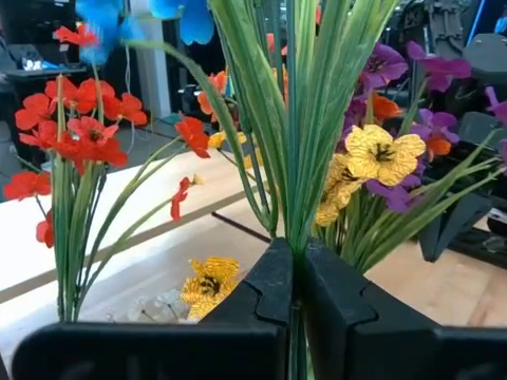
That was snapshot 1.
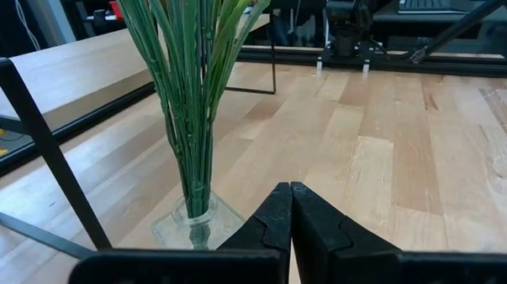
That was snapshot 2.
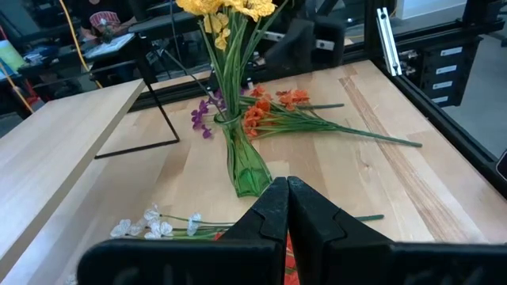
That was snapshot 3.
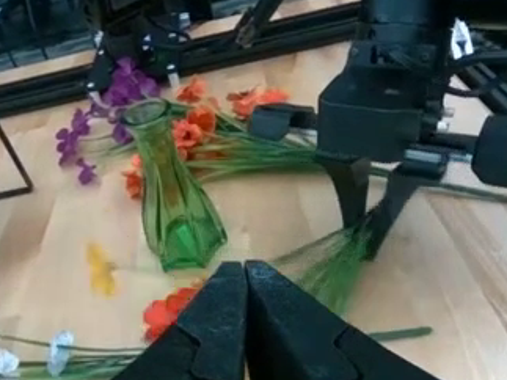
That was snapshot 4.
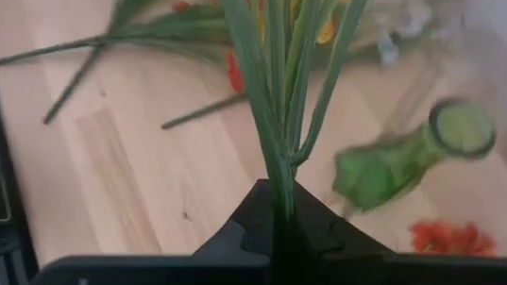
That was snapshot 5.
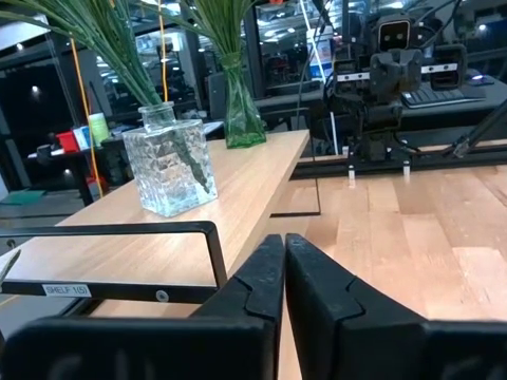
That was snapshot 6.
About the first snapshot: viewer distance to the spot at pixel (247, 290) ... 70 mm.
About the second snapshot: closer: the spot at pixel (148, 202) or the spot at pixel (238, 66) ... The spot at pixel (148, 202).
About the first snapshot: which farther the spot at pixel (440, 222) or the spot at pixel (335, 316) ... The spot at pixel (440, 222).
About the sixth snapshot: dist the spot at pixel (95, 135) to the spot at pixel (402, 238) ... 2107 mm.
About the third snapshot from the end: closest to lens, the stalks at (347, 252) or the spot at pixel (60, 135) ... The stalks at (347, 252).
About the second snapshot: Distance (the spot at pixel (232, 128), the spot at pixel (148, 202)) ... 182 mm.
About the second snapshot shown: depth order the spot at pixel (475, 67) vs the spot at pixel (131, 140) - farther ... The spot at pixel (475, 67).
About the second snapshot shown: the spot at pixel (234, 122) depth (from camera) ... 460 mm.
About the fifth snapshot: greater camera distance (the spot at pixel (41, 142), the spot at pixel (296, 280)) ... The spot at pixel (41, 142).
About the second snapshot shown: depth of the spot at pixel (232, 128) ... 443 mm.
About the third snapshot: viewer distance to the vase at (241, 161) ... 345 mm.
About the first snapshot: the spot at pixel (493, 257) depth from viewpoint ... 543 mm.
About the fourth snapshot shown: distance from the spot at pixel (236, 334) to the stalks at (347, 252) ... 309 mm.
